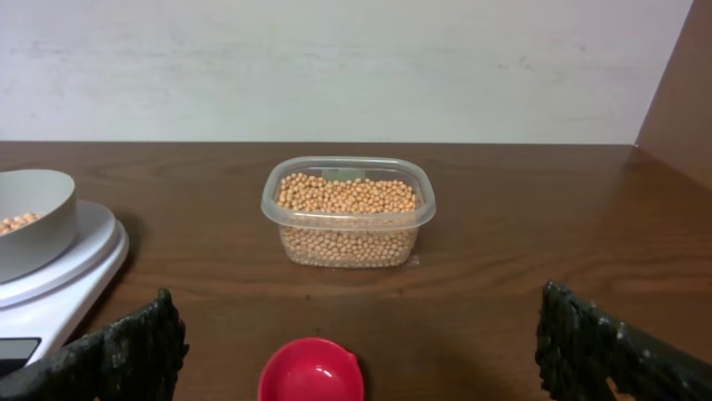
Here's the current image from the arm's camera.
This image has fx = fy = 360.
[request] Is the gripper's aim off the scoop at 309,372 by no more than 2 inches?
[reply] no
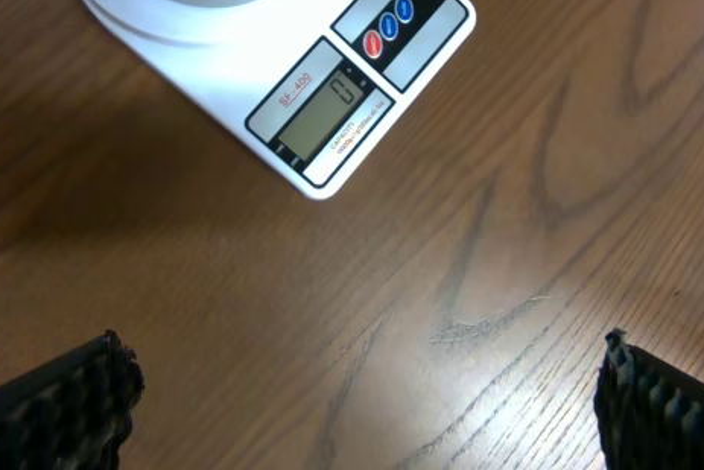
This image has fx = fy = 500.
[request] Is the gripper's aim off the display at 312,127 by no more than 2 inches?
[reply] yes
